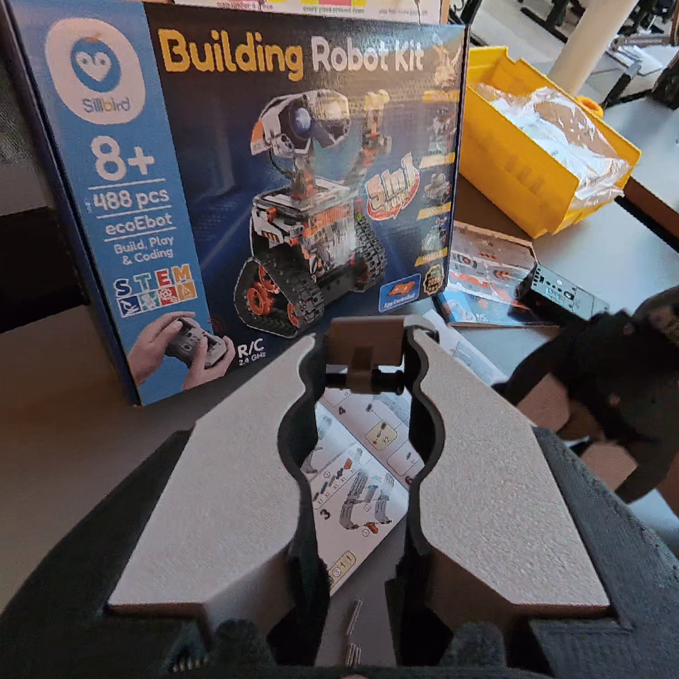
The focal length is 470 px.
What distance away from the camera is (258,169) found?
321 millimetres

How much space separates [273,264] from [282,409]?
0.26m

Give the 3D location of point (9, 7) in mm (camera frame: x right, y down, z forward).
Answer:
(-142, -143, 230)

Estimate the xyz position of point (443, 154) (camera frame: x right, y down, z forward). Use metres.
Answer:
(0.094, -0.158, 0.418)

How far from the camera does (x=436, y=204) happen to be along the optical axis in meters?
0.43

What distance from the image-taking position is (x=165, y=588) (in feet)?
0.21

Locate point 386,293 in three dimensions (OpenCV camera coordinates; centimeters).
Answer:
(4.7, -4.0, 43.4)

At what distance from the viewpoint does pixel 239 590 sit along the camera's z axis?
6.4 cm

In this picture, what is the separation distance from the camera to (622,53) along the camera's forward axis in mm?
1292

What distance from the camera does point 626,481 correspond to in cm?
23.0

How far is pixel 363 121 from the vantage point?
0.36 metres

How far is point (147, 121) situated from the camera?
0.902ft

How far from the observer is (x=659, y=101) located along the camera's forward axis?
45.38 inches
